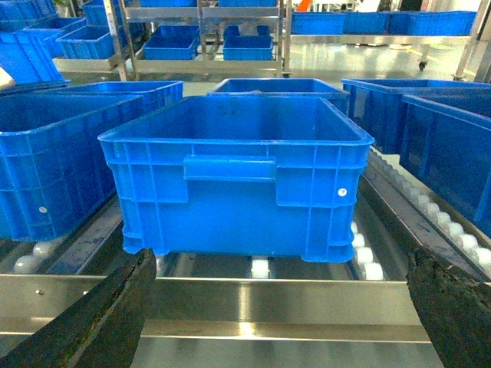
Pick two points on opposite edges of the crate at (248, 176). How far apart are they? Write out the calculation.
Actual size ≈ 28.8 cm
Edges: (112, 170), (357, 181)
Apparent size = √((357 - 112)² + (181 - 170)²) = 245 px
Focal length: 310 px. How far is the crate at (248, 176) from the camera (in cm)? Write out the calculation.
Distance from the camera = focal length · actual size / apparent size = 310 · 28.8 / 245 = 36.4 cm
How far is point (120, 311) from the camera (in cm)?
7.7
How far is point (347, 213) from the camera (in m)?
0.37
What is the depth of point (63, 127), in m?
0.44
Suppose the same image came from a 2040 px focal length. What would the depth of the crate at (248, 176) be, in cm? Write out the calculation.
Distance from the camera = focal length · actual size / apparent size = 2040 · 28.8 / 245 = 239.8 cm
